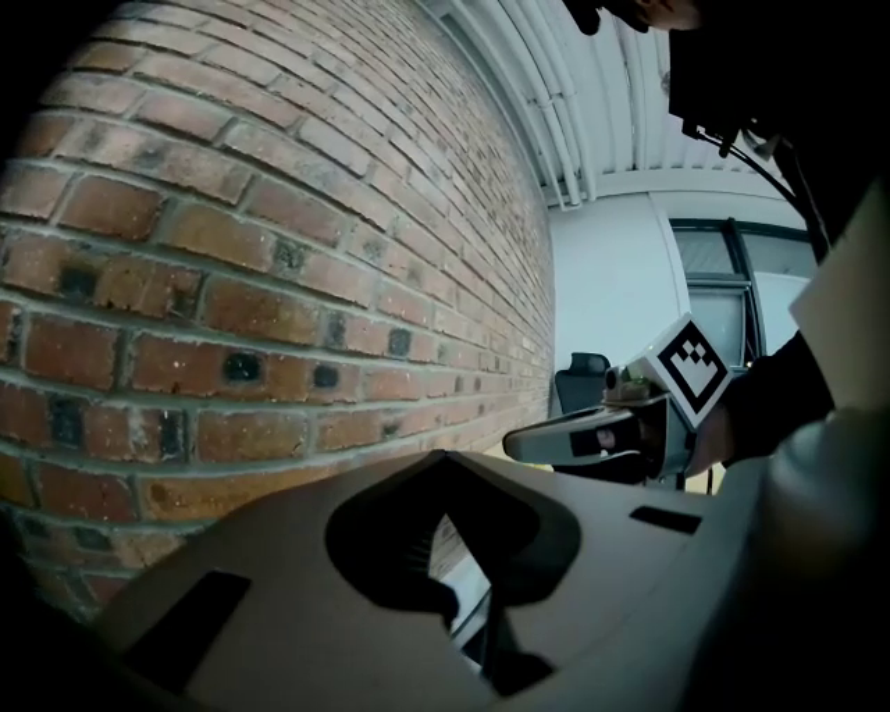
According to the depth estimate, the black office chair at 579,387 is 136.1 cm from the camera.
